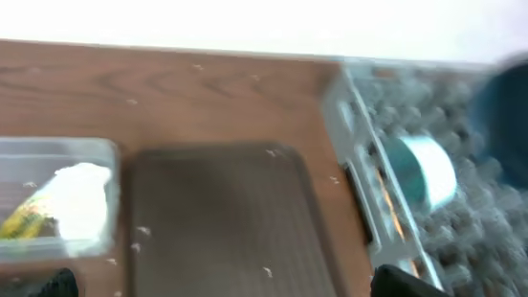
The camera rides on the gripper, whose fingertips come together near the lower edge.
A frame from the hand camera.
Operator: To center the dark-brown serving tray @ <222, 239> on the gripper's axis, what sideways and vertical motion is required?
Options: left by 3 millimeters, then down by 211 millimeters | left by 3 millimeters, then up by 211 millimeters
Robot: left by 3 millimeters, then down by 211 millimeters
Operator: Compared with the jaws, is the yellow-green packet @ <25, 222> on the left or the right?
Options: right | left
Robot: left
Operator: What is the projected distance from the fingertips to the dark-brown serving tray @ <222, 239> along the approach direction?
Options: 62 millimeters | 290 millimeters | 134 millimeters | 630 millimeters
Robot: 290 millimeters
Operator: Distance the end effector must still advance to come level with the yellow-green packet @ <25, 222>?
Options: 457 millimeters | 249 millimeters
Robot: 249 millimeters
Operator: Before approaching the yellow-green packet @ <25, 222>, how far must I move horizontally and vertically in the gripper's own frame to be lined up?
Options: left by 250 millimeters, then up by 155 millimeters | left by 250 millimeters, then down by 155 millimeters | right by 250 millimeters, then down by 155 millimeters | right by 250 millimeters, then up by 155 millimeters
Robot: left by 250 millimeters, then down by 155 millimeters
